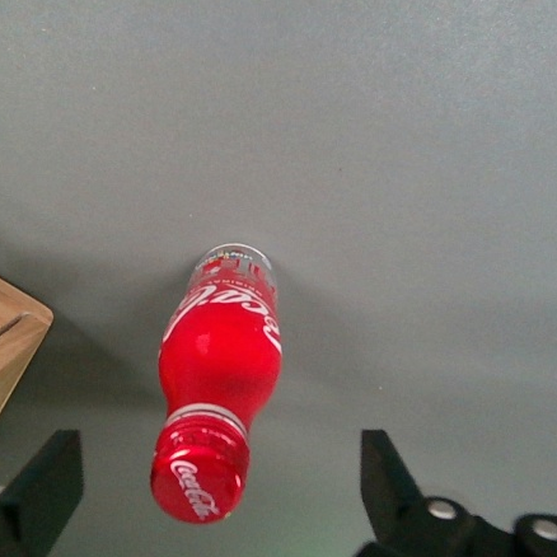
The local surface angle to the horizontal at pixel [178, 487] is 3 deg.
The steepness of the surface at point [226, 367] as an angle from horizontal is 58 deg.
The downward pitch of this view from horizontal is 72 deg.
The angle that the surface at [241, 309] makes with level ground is 80 deg.
